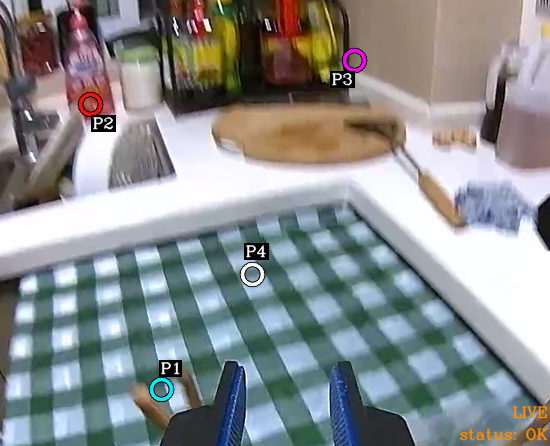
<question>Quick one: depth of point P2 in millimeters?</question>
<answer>951 millimetres</answer>
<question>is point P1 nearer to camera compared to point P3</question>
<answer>Yes</answer>
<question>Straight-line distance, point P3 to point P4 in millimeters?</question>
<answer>660 millimetres</answer>
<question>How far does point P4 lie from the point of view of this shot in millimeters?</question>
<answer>557 millimetres</answer>
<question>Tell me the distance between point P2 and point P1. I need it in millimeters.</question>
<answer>756 millimetres</answer>
